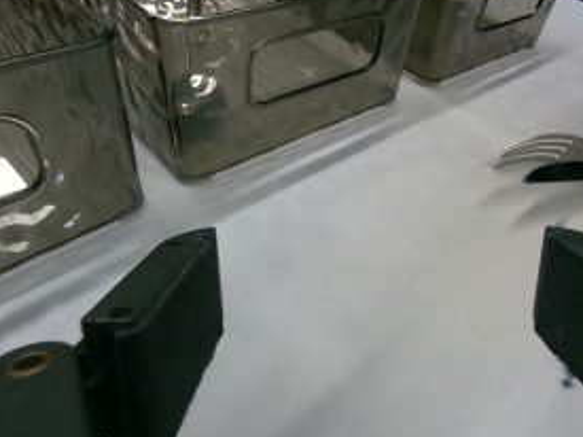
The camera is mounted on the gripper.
The z-distance from the camera to point [357, 272] is 7 in.
As for point [486, 285] and point [369, 406], the farther away is point [486, 285].
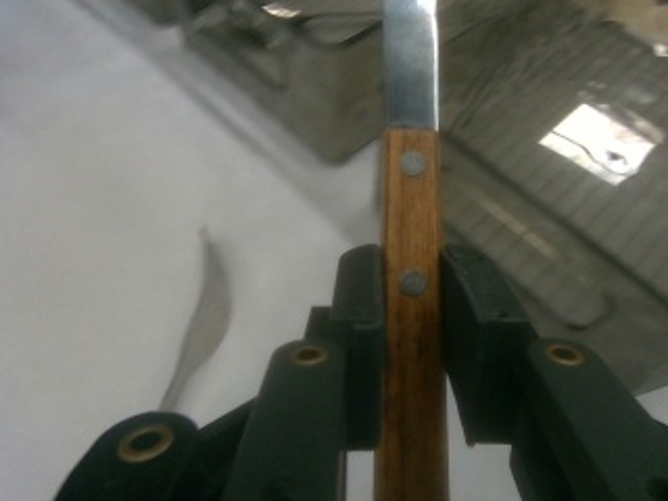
The z-distance from the camera to point [291, 261] is 9 in.
